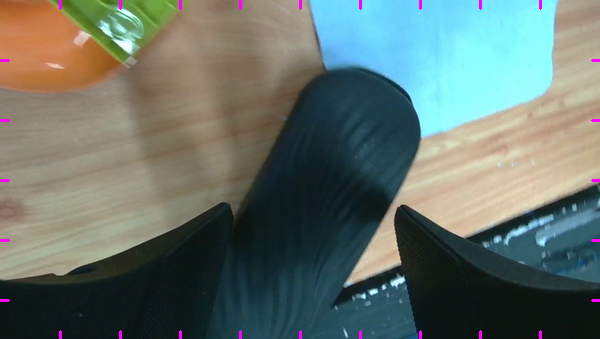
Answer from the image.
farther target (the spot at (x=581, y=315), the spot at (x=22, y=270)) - the spot at (x=22, y=270)
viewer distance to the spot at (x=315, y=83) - 15.1 centimeters
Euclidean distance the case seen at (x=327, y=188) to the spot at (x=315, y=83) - 4.8 centimeters
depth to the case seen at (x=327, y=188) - 15.2 centimeters
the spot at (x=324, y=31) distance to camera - 14.9 centimeters
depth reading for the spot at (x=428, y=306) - 10.4 centimeters
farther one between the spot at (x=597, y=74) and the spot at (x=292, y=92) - the spot at (x=597, y=74)
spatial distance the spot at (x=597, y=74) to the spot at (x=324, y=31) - 18.3 centimeters
